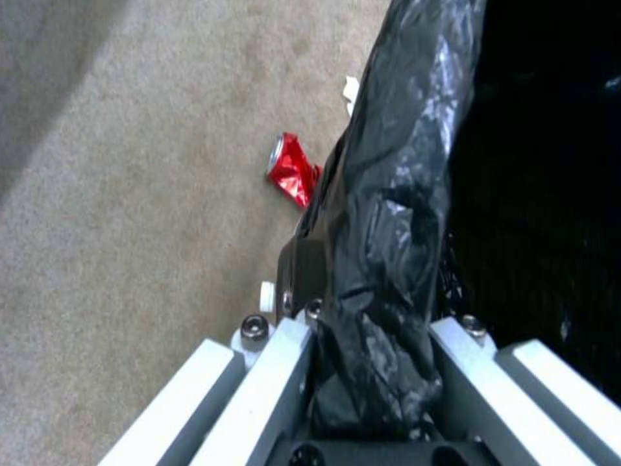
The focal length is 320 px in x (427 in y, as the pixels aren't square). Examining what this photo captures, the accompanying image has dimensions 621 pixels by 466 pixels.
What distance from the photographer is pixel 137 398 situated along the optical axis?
1.305 feet

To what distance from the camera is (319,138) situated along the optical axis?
1.807ft

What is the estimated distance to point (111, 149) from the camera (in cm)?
44.9

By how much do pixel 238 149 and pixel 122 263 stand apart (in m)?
0.206

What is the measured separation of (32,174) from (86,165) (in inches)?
2.40

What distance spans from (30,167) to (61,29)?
0.164 meters

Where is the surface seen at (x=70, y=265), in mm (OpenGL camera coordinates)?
(-308, -32, -406)

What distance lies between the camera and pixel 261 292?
46.7cm

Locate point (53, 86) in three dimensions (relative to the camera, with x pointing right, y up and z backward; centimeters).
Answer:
(-36.0, 15.4, -44.3)

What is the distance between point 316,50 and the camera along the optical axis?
1.922 feet

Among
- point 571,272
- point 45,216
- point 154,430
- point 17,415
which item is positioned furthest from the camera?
point 45,216

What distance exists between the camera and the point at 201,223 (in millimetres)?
464

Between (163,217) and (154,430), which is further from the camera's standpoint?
(163,217)

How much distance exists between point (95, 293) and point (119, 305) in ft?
0.102

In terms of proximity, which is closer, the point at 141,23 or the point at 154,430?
the point at 154,430

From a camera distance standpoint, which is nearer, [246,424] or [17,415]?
[246,424]

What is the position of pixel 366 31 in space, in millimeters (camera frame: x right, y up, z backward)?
(113, 301, -630)

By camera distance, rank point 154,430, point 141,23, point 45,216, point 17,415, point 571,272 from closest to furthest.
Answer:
1. point 154,430
2. point 571,272
3. point 17,415
4. point 45,216
5. point 141,23

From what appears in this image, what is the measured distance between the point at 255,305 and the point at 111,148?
0.867 feet

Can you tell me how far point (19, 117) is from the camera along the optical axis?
16.66 inches

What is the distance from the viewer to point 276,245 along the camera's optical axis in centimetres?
49.0

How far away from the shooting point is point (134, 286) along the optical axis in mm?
422

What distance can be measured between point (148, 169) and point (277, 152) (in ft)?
0.613
